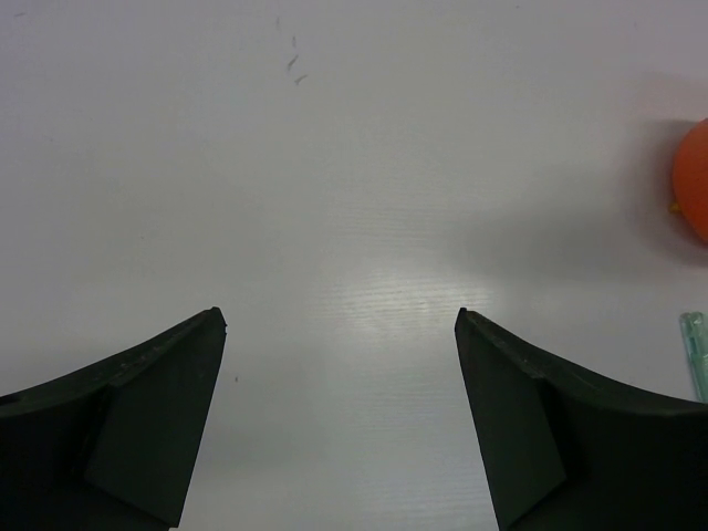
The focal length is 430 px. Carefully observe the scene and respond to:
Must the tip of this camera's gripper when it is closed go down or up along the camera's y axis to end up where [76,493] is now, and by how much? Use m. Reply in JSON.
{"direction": "down", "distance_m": 0.020}

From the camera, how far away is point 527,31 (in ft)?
1.42

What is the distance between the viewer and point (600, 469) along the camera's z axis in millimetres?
63

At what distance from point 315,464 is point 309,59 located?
13.57 inches

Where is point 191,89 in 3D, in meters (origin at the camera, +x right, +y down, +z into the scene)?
(-0.142, -0.151, 0.368)

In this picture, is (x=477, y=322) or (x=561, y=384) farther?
(x=477, y=322)

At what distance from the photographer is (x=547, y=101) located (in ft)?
1.38

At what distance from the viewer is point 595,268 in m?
0.40

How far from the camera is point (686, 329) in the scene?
15.84 inches

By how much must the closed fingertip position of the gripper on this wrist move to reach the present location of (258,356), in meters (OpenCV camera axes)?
(-0.072, 0.053, 0.191)

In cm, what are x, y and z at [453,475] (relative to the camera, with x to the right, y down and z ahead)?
(7.7, 16.9, 34.8)

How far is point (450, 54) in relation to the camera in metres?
0.41

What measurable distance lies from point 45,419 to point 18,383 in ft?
1.06

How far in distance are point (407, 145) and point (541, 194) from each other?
0.440ft

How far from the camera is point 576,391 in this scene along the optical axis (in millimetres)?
77

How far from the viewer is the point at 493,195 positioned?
0.40 metres

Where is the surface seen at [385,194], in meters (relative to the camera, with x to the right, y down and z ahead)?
(0.024, -0.063, 0.379)

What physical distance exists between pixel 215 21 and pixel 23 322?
0.29 metres

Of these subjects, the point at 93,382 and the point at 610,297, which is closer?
the point at 93,382

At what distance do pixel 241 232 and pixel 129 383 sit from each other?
0.900 feet

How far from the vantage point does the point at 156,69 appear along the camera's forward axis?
1.202 ft

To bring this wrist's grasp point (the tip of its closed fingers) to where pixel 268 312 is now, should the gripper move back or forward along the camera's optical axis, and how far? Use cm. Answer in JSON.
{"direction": "forward", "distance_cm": 19.8}

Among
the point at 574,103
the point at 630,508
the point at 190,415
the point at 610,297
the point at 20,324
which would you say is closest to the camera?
the point at 630,508

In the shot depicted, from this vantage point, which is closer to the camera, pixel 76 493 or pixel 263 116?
pixel 76 493

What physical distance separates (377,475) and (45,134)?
0.38 meters

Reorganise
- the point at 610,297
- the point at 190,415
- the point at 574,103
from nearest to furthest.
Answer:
the point at 190,415
the point at 610,297
the point at 574,103

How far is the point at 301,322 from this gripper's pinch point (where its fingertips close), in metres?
0.21
